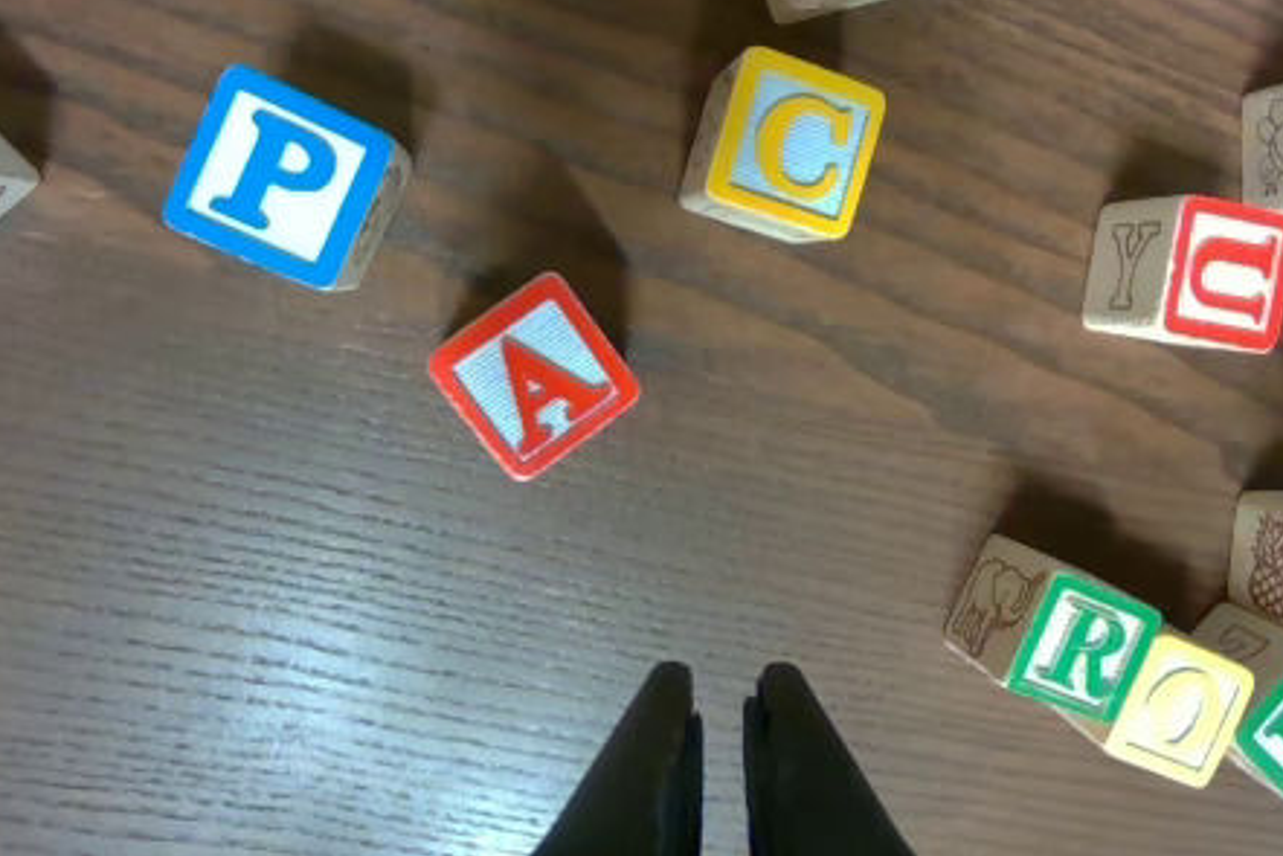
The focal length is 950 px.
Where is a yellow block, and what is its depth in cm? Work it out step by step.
Pixel: (1188, 700)
Edge pixels: (1154, 770), (1213, 653)
Span in the image = √((1213 - 1154)² + (770 - 653)²) = 131 px
True span ≈ 2.9 cm
Depth = focal length × true span / span in the image = 950 × 2.9 / 131 = 21.0 cm
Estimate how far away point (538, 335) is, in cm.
17.2
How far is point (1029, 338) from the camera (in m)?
0.225
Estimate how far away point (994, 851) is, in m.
0.240
